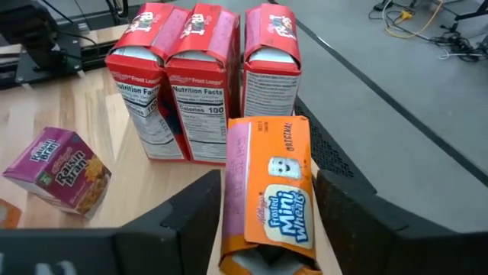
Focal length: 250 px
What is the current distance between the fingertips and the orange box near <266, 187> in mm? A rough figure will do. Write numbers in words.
Fifteen millimetres.

